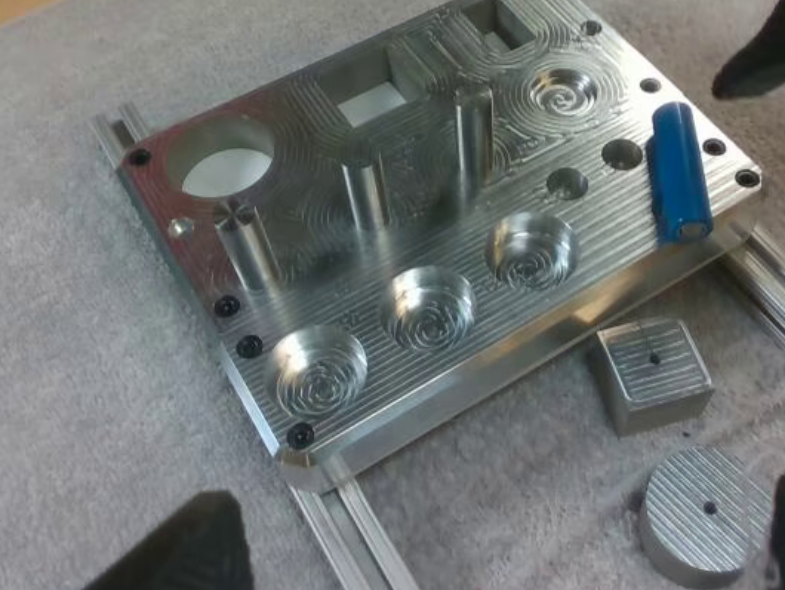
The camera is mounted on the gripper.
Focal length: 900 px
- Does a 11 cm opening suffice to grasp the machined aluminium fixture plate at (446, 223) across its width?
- No.
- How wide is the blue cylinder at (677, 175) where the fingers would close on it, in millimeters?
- 23 mm.
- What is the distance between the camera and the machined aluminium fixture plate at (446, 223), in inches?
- 15.5 in.
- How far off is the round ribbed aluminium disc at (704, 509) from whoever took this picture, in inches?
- 13.9 in.
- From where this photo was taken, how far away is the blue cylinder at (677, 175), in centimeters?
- 38.8 cm.
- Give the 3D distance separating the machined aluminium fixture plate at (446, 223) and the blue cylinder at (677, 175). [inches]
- 4.0 in.
